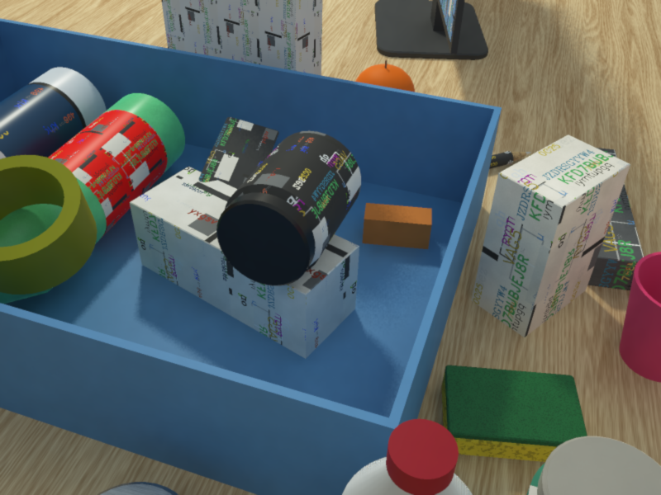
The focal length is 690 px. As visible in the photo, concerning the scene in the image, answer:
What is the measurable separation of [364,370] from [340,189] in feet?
0.50

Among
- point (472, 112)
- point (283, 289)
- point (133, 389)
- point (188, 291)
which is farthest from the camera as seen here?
point (472, 112)

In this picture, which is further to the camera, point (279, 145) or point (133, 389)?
point (279, 145)

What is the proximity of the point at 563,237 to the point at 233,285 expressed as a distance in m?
0.27

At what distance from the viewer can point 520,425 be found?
0.50 metres

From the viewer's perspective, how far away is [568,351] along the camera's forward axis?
596mm

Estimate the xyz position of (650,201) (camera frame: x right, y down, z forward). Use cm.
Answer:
(35.6, -5.1, 76.9)

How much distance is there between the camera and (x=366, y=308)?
0.62 meters

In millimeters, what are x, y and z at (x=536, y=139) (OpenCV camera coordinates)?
(258, -135, 867)

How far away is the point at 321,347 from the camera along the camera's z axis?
588 millimetres

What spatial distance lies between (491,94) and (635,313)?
48.7 cm

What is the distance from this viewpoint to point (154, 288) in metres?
0.64

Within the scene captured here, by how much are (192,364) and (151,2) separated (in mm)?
944

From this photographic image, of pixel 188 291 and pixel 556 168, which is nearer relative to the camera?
pixel 556 168

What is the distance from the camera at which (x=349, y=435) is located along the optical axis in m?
0.41

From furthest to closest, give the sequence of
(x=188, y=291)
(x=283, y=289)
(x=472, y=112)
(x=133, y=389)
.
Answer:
(x=472, y=112)
(x=188, y=291)
(x=283, y=289)
(x=133, y=389)

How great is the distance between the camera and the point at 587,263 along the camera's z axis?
61.8 cm

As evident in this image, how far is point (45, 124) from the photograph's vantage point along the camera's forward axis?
28.50 inches

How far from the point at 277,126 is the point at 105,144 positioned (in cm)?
19.3

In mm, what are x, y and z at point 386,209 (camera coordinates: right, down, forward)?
(56, -37, 689)

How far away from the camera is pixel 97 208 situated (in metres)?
0.64

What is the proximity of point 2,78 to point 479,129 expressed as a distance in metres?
0.58

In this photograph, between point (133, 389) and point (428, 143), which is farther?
point (428, 143)
